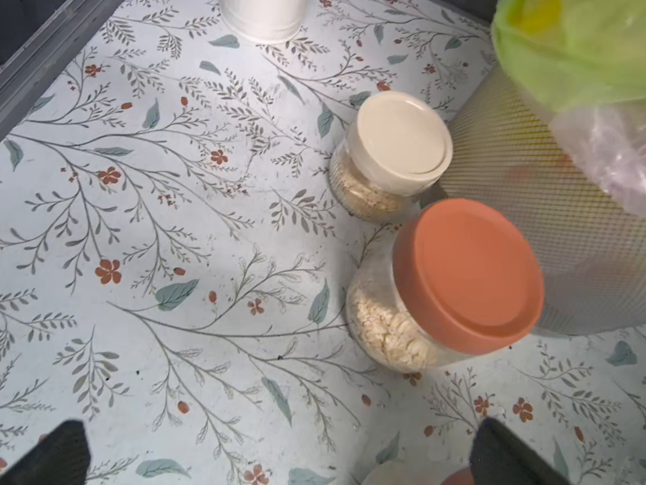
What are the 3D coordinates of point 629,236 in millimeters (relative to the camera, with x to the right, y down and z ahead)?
(173, -5, 247)

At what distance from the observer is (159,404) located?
0.250 m

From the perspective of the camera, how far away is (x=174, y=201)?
302 mm

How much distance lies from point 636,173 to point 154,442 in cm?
29.8

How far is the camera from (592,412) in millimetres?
352

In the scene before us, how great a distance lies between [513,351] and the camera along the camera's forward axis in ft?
1.149

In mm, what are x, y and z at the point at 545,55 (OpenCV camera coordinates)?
(114, -92, 214)

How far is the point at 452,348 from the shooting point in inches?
8.90

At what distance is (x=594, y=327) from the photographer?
0.331 meters

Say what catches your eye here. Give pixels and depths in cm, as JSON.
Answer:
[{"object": "cream lid", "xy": [399, 143], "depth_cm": 30.0}]

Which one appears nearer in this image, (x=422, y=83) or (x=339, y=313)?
(x=339, y=313)

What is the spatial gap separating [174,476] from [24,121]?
0.274 m

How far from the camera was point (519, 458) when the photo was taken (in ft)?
0.282

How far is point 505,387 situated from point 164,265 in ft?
0.917

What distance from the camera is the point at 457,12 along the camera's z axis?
0.520 meters

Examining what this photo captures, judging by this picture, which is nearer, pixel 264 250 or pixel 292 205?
pixel 264 250

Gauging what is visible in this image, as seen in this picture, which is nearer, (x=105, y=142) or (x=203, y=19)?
(x=105, y=142)

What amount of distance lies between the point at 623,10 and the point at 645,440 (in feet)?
1.071
